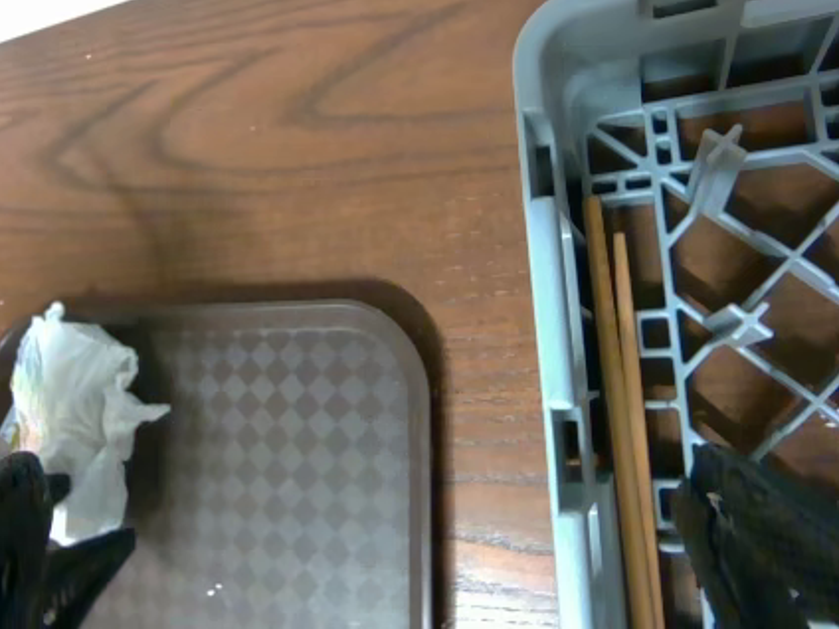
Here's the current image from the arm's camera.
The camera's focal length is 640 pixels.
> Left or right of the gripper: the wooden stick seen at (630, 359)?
right
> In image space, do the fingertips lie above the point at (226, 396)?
no
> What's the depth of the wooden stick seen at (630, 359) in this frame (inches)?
10.2in
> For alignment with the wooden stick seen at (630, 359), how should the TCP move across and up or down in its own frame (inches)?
right by 4.4in, down by 2.7in
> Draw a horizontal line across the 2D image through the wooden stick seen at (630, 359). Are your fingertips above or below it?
below
